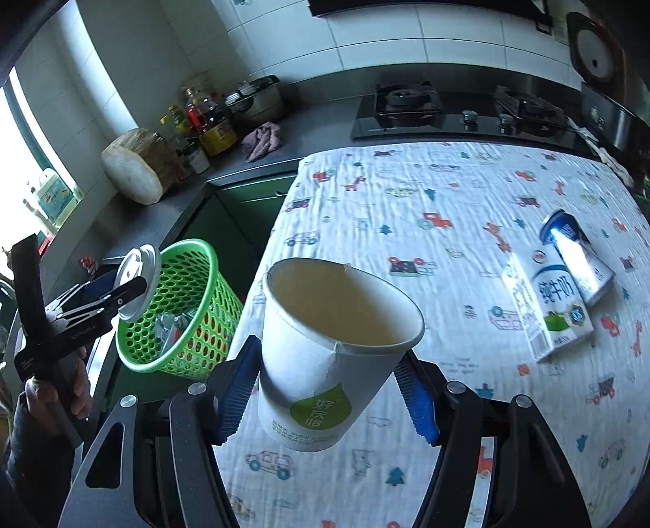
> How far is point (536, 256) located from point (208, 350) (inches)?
Approximately 17.7 in.
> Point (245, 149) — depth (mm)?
Approximately 712 mm.
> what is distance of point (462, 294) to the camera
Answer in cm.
Approximately 23.5 cm.
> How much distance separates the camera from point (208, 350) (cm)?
Approximately 35.1 cm.
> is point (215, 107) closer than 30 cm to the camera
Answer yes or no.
No.
